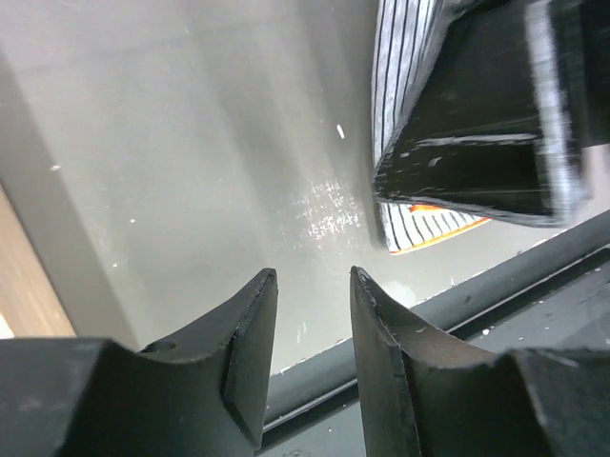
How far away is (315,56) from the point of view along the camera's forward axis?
7.89 inches

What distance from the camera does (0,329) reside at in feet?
0.414

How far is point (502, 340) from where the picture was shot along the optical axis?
26.1 centimetres

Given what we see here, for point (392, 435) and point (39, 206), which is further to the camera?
point (39, 206)

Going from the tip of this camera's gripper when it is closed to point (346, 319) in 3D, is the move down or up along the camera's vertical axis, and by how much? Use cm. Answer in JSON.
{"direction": "down", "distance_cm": 3.5}

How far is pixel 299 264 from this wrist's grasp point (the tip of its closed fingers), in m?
0.061

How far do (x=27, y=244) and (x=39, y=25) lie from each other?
9.6 centimetres

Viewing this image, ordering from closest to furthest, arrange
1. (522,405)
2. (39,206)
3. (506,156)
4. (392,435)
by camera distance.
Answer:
1. (522,405)
2. (392,435)
3. (506,156)
4. (39,206)

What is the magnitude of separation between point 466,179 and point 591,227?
244 mm

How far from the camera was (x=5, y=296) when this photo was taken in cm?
13.3

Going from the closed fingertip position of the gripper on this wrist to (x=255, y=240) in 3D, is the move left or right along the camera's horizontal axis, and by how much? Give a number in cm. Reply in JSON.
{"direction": "left", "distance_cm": 3.0}

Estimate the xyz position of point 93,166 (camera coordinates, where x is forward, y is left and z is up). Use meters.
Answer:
(0.173, 0.101, 0.030)

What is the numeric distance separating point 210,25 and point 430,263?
7.25 inches

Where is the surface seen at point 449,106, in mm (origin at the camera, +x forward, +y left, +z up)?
(119, -45, 40)

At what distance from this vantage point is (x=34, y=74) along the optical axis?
0.162m

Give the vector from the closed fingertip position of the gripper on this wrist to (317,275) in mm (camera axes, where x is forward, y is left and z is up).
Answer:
(65, -4, -8)

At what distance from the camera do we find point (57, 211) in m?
0.170

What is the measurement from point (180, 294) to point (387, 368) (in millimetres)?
147

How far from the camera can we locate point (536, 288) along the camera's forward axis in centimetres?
27.9

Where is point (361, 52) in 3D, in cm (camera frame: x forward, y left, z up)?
(20.9, -2.9, 9.9)

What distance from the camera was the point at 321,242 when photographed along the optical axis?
8.37 inches

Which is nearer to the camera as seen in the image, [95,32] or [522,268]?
[95,32]

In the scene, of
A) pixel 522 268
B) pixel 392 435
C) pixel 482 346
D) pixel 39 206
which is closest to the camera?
pixel 392 435

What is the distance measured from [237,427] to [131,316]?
13.2 centimetres

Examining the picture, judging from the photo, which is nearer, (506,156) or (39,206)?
(506,156)

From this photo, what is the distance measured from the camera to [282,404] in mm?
221

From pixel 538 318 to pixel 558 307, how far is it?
0.020m
